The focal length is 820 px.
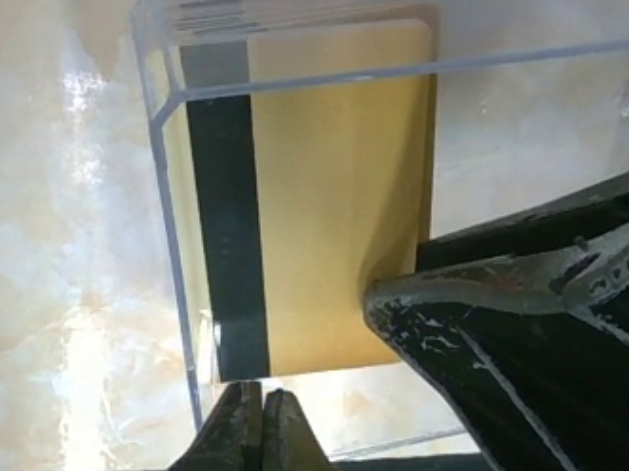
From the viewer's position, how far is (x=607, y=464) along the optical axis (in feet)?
0.457

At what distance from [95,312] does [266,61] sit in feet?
0.333

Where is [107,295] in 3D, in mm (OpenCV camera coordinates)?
(-57, 17, 221)

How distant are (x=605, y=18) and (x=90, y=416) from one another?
7.10 inches

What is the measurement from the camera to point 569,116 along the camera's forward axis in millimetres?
228

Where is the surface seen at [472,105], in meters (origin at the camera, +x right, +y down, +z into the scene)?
(0.040, -0.033, 0.217)

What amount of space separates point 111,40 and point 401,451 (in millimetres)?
175

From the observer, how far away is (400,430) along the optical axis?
11.08 inches

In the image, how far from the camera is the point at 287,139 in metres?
0.161

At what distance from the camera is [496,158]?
22.9cm

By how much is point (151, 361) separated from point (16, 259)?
0.169ft

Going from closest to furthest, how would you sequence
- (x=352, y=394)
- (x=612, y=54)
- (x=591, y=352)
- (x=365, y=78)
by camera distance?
(x=591, y=352)
(x=365, y=78)
(x=612, y=54)
(x=352, y=394)

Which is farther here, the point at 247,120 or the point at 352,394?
the point at 352,394

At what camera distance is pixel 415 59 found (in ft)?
0.518

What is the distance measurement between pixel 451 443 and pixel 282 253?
0.147 m

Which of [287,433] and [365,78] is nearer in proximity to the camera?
[287,433]

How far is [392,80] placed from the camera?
158 mm

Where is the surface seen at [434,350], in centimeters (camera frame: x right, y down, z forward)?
(2.4, 2.4, 16.7)

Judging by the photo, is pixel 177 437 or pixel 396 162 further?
pixel 177 437

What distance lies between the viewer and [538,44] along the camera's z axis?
0.214 m

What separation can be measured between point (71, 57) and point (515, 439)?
0.412 ft

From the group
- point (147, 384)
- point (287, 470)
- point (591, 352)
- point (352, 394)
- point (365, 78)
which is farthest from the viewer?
point (352, 394)

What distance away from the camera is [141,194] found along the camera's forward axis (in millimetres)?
208
